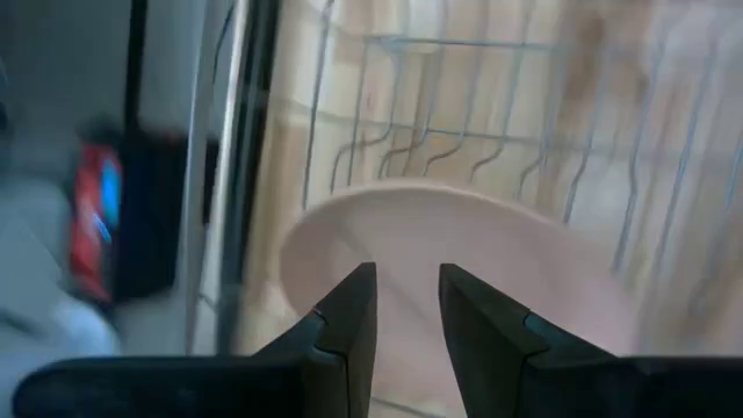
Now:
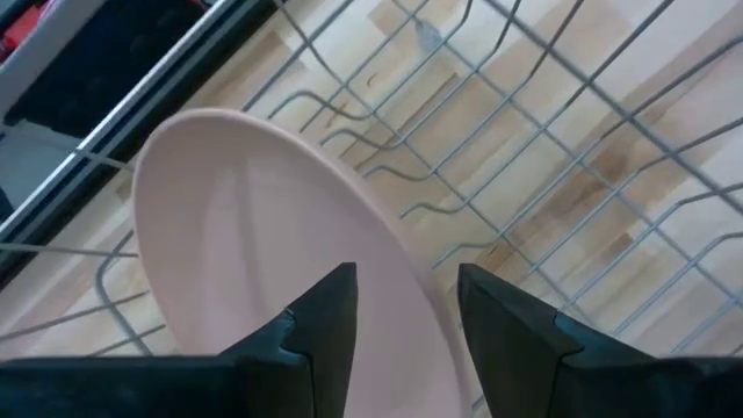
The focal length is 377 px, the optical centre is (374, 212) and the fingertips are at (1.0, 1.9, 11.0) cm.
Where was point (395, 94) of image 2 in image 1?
[397, 99]
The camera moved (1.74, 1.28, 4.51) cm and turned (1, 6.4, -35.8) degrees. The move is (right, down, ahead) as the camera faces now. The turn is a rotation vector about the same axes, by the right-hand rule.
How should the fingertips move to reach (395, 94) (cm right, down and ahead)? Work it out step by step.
Same point in image 1: (397, 99)
Lens distortion: small
Corrected for the turn = (397, 99) rotated by (-1, -6.4, 35.8) degrees = (416, 128)
Disparity in y = 128 - 94 = 34 px
Pixels from centre = 128 - 212 = -84 px
Depth = (focal length × move down - pixels from centre × move ahead) / disparity = (377 × 1.28 - (-84) × 4.51) / 34 = (482.56 - (-378.84)) / 34 = 861.4 / 34 = 25.3 cm
Right of the camera = (x - centre x) × depth / focal length = (395 - 374) × 25.3 / 377 = 1.4 cm
Down from the camera = (y - centre y) × depth / focal length = (94 - 212) × 25.3 / 377 = -7.9 cm
Offset = (right, down, depth) - fingertips = (1.4, -7.9, 25.3) - (1.0, 1.9, 11.0) = (0.4, -9.8, 14.3) cm
Between the fingers? no
